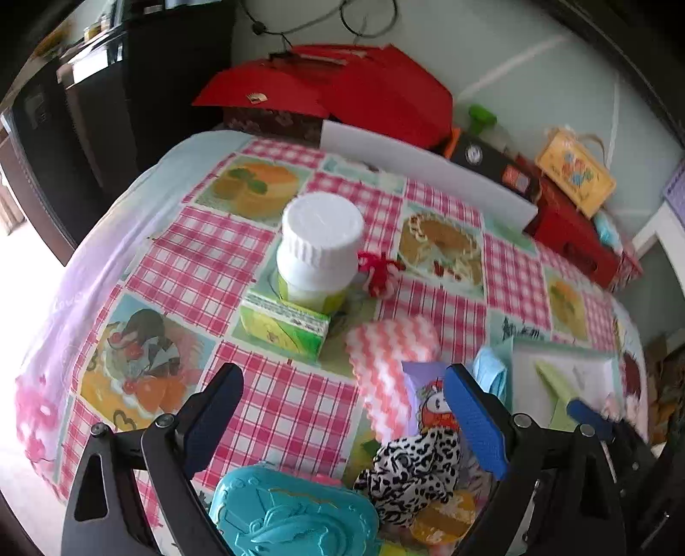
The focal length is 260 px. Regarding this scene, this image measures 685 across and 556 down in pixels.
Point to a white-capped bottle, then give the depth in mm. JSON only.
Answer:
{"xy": [316, 252], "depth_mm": 145}

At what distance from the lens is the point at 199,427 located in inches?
2.67

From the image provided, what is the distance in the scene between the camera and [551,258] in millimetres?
339

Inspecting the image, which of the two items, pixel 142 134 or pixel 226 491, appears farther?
pixel 142 134

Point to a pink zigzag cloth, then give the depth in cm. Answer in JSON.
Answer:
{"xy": [389, 355], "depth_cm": 20.4}

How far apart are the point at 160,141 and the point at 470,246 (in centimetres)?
66.4

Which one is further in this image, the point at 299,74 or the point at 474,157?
the point at 299,74

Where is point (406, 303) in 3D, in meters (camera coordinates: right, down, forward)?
(0.064, 0.009, 0.252)

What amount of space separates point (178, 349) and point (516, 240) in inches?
17.84

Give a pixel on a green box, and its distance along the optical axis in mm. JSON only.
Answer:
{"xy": [282, 325], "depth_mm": 173}

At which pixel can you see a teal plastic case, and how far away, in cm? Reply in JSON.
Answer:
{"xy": [295, 518], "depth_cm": 8.3}

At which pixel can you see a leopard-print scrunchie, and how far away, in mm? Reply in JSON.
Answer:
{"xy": [411, 470], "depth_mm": 133}

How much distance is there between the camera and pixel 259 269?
24.1 centimetres

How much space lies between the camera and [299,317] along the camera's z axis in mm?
176

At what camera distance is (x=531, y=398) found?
21.3 centimetres

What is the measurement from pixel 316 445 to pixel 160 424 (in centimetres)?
13.9

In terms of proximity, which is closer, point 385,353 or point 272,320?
point 272,320

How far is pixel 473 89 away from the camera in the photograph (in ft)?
1.415

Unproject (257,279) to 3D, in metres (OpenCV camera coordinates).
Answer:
(-0.078, -0.014, 0.235)

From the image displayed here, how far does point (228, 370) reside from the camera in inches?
3.88

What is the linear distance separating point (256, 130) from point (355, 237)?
54.6 cm

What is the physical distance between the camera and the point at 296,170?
31.8cm
